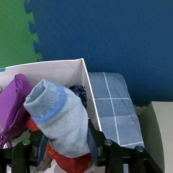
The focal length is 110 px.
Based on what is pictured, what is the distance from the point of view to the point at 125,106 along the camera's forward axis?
0.271 meters

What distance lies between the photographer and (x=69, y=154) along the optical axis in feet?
0.311

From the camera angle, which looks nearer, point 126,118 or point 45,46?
point 126,118

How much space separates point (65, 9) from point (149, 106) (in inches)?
15.93

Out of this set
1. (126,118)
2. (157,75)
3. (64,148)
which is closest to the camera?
(64,148)

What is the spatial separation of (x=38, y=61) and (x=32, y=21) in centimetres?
15.5

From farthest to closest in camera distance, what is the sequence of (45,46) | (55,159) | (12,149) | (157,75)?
1. (157,75)
2. (45,46)
3. (55,159)
4. (12,149)

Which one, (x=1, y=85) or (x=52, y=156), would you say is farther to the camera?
(x=1, y=85)

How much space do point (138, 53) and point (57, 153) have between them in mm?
368

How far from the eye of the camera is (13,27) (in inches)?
10.16

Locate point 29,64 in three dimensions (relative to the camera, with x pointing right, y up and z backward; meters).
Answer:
(-0.107, 0.044, -0.185)

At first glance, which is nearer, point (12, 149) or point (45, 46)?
point (12, 149)

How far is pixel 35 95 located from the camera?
8.2 cm

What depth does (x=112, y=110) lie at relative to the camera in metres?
0.260

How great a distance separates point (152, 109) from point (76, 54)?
1.048 feet

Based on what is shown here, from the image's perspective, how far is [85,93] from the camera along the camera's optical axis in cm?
20.4

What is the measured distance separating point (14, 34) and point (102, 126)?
38.9cm

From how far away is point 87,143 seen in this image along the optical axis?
0.098 metres

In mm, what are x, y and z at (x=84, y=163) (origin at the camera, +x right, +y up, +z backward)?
(2, -112, -131)

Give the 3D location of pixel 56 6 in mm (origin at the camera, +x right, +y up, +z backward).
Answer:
(-70, 222, -228)

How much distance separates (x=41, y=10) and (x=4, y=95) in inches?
9.83

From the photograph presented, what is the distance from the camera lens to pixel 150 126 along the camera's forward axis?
0.312 meters

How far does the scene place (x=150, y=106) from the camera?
33.4cm
